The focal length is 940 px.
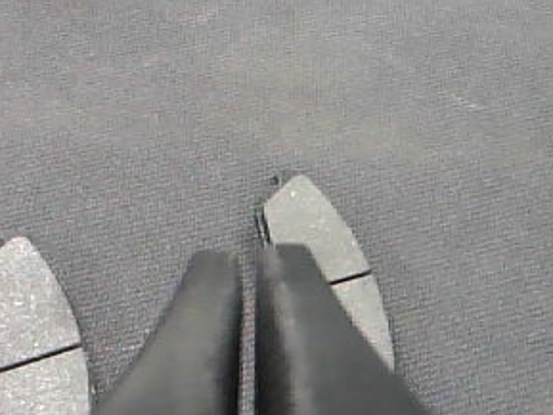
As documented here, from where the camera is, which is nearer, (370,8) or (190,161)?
(190,161)

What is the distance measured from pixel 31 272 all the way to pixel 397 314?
0.14m

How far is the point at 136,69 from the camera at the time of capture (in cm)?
41.4

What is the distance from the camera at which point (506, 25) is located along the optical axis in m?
0.45

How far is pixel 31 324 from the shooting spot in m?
0.34

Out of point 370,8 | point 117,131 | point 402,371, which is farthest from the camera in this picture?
point 370,8

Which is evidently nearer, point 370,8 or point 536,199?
point 536,199

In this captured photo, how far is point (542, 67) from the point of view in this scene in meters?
0.44

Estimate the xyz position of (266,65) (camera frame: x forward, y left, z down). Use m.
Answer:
(0.422, 0.004, -0.064)

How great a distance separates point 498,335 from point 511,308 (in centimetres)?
1.3

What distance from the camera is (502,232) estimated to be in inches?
15.49

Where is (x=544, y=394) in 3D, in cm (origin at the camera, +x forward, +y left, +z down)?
(36.3, -9.7, 6.7)

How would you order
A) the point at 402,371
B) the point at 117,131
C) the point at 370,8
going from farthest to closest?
the point at 370,8
the point at 117,131
the point at 402,371

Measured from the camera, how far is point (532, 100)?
427mm

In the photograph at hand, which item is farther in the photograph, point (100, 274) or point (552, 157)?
point (552, 157)

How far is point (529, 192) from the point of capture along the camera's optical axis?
0.40 m

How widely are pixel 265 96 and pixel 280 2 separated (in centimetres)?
5.6

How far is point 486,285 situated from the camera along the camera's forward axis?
38.1cm

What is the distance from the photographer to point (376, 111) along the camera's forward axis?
0.42 m

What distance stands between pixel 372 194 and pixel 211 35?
10.6 cm

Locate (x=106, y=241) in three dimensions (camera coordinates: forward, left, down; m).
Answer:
(0.373, 0.067, 0.013)

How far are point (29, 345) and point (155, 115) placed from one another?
0.11m

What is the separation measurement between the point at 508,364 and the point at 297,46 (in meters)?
0.16
